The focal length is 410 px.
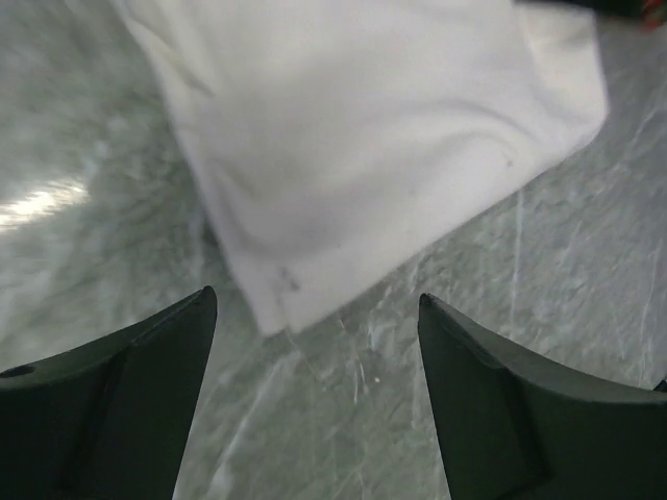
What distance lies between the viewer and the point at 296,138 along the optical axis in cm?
24.1

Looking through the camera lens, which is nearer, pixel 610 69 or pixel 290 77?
pixel 290 77

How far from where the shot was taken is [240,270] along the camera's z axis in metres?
0.238

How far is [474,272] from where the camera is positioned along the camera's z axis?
324 mm

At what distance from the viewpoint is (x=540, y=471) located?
0.065 m

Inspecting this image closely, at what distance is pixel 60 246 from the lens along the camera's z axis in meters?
0.195

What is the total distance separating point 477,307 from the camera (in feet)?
1.088

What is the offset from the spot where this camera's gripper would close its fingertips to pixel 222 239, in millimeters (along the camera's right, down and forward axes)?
(-56, -25, 81)

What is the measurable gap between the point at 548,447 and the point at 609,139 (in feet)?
1.361

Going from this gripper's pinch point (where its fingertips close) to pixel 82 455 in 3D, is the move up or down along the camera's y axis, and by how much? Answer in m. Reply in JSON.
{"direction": "down", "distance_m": 0.018}

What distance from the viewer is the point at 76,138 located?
0.629 ft

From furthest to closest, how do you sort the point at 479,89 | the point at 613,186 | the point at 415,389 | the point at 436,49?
the point at 613,186, the point at 415,389, the point at 479,89, the point at 436,49

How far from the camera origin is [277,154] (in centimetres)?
23.7

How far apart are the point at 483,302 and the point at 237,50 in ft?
0.846

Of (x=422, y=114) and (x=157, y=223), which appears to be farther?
(x=422, y=114)

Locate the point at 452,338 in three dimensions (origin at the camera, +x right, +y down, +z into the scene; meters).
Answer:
(0.032, 0.022, 0.107)

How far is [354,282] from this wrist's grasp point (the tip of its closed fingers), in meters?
0.127

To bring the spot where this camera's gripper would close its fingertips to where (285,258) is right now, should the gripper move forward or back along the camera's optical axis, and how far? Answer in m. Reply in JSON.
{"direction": "forward", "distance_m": 0.100}

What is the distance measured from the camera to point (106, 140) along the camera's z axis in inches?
7.78

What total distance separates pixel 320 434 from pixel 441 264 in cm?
15.0

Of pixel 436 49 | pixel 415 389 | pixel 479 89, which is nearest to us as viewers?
pixel 436 49

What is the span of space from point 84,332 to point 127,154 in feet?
0.305

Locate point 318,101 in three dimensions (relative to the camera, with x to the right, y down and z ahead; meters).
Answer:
(-0.008, -0.090, 0.244)

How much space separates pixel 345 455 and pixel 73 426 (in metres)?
0.259

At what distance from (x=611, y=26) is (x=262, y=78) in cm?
33.0

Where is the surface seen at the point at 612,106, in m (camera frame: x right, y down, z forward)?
(0.260, -0.135, 0.374)
